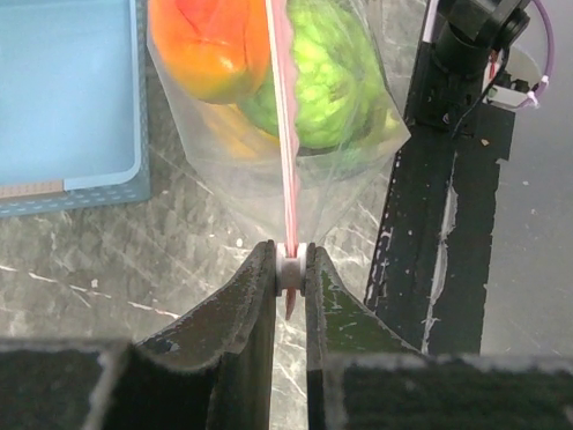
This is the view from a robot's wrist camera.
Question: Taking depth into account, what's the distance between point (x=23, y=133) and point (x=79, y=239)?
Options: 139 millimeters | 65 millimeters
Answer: 139 millimeters

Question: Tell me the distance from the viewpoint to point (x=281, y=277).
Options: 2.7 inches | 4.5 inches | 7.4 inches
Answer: 4.5 inches

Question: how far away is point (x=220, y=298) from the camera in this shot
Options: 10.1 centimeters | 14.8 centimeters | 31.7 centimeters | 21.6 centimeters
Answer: 10.1 centimeters

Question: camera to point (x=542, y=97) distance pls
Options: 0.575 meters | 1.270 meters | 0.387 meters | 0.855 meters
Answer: 0.575 meters

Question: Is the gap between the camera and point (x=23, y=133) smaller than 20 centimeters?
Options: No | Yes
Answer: No

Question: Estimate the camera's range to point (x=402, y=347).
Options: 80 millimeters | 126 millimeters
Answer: 80 millimeters

